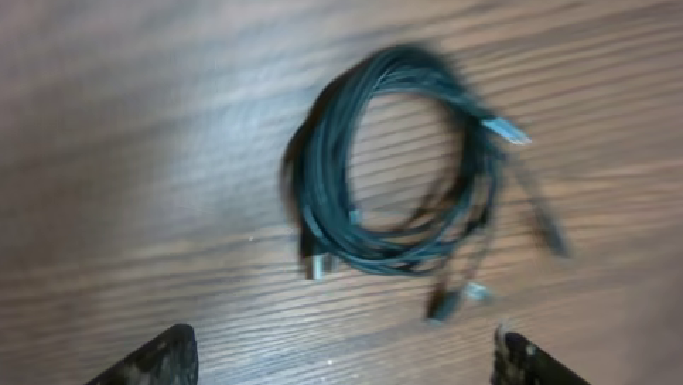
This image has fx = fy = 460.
The point at (651, 232) to the point at (40, 44), how far?
A. 260 millimeters B. 1061 millimeters C. 416 millimeters D. 664 millimeters

C.

Is the point at (40, 44) nearer the camera than the point at (447, 341), or is it the reverse?
A. the point at (40, 44) B. the point at (447, 341)

A.

Okay, the point at (481, 203) versus the point at (605, 346): which one's closer to the camera?
A. the point at (605, 346) B. the point at (481, 203)

B.

